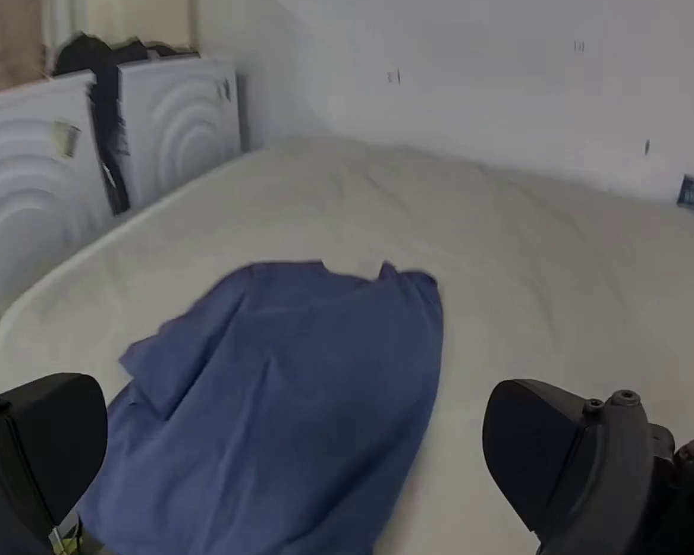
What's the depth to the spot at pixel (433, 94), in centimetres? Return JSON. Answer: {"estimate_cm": 102.2}
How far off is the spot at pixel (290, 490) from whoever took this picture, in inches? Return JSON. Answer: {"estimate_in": 10.5}
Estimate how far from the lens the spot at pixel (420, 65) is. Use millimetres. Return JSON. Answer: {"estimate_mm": 978}
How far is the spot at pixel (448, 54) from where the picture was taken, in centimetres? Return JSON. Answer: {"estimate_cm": 92.7}
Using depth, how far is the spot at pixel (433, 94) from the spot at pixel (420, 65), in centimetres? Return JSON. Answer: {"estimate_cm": 10.9}
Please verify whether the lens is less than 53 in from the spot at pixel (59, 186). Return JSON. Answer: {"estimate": true}
